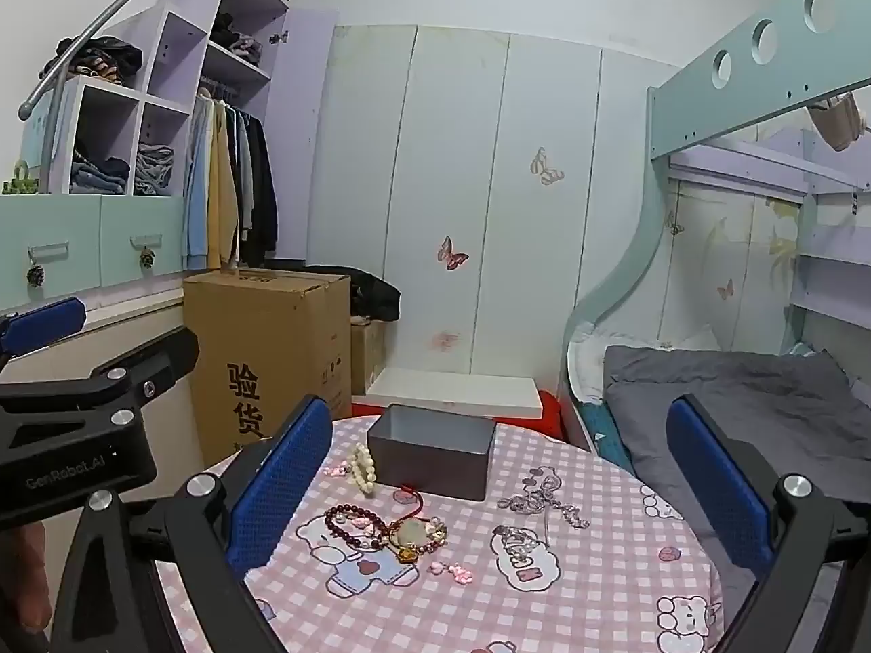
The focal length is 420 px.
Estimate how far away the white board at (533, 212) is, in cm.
168.9
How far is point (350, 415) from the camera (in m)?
1.336
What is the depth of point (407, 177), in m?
1.636
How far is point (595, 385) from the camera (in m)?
1.461
